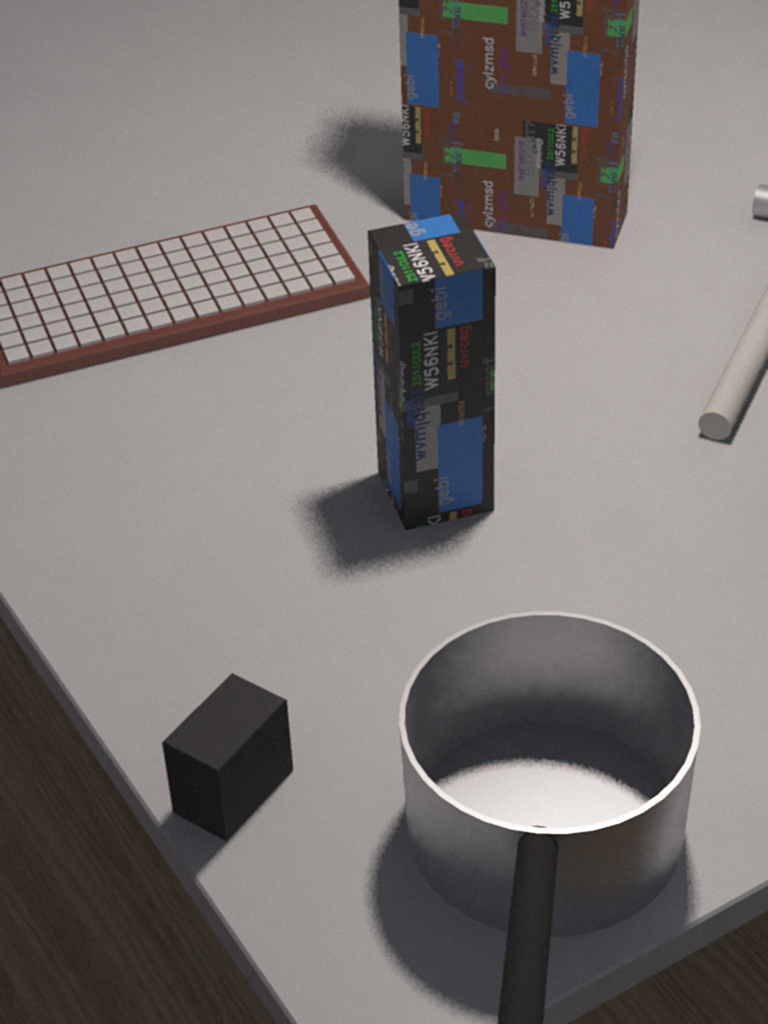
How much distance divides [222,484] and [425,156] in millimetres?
371

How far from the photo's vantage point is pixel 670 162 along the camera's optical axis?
1751 millimetres

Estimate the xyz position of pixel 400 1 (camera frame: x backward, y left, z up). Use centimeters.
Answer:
(-156.2, -1.3, 39.7)

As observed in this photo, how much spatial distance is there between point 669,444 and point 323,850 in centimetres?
44.2

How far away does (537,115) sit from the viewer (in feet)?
5.225

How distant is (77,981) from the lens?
224.4cm

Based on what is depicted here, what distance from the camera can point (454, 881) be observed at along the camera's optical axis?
1.140m

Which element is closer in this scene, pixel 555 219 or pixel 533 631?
pixel 533 631

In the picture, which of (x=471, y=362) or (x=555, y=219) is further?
(x=555, y=219)

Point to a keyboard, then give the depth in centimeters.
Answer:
[172, 293], 159.8 centimeters

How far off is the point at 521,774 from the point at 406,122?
62.9 centimetres

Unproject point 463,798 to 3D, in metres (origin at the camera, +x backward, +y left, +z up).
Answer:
(-1.214, -0.048, -0.173)

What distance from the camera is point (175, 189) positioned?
1.743 metres

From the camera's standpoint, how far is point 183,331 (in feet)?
5.139

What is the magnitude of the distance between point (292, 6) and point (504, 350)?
0.602 metres

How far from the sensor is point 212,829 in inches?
47.24

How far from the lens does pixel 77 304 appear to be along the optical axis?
5.215 ft
